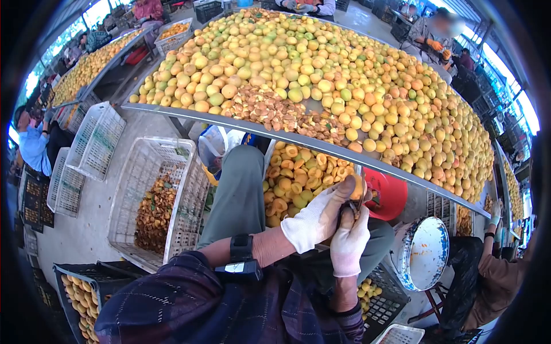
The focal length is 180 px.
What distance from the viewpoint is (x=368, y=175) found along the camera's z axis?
926 millimetres

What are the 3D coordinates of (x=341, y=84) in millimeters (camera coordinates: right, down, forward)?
(233, -313, 525)

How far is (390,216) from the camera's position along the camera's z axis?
0.711m

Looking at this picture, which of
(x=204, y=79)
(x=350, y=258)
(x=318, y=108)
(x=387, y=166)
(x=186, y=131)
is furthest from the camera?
(x=186, y=131)

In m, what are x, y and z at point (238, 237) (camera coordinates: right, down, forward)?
(-0.060, 0.104, 0.274)

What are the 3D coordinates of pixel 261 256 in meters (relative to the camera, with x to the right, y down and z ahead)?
(-0.022, 0.131, 0.259)

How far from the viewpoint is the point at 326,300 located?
285 mm

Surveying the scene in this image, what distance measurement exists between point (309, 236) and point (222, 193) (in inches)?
9.75

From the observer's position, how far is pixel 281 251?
10.36 inches

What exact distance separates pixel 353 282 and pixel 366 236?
9.1 centimetres

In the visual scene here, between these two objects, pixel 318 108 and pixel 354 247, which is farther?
pixel 318 108

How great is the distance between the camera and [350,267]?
0.249 meters

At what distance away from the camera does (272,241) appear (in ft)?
0.860

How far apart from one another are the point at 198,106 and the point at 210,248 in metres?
0.402

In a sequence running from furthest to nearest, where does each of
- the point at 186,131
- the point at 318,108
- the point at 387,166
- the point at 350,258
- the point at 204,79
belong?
1. the point at 186,131
2. the point at 318,108
3. the point at 204,79
4. the point at 387,166
5. the point at 350,258

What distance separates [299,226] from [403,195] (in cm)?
85.6

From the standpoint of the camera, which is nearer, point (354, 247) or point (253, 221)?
point (354, 247)

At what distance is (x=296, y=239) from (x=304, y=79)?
49.8 centimetres

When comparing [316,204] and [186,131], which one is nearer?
[316,204]

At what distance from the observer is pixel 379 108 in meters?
0.498

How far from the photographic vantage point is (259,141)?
32.76 inches

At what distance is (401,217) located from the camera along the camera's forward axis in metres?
0.832

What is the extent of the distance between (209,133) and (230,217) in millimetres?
490
